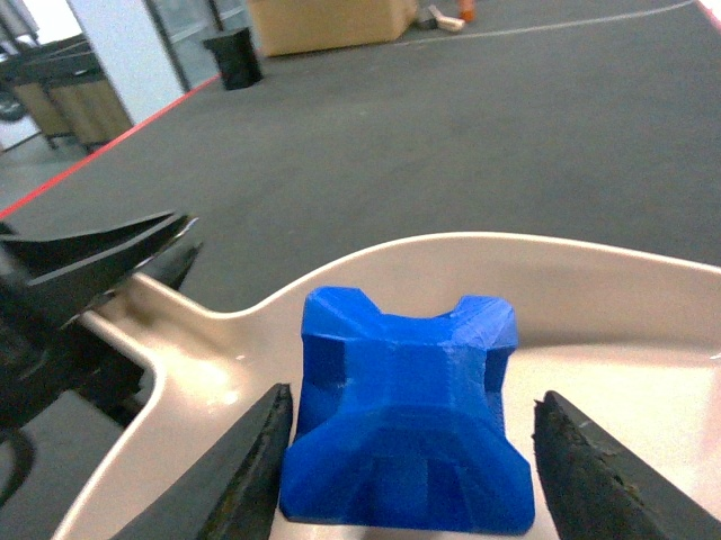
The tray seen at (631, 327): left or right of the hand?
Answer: Right, I think.
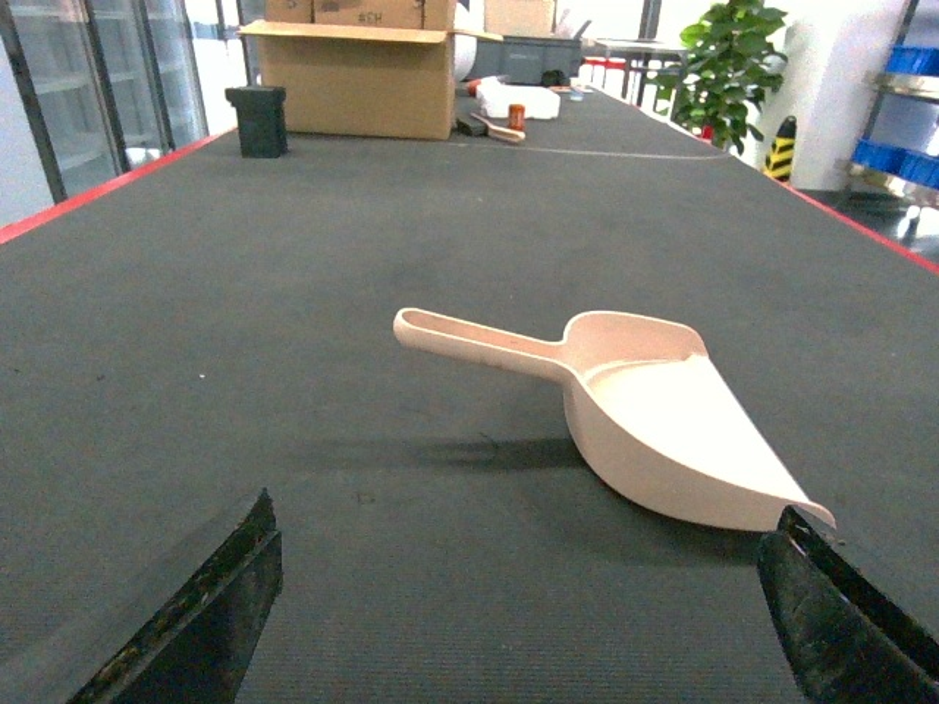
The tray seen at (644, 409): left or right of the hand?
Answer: Right, I think.
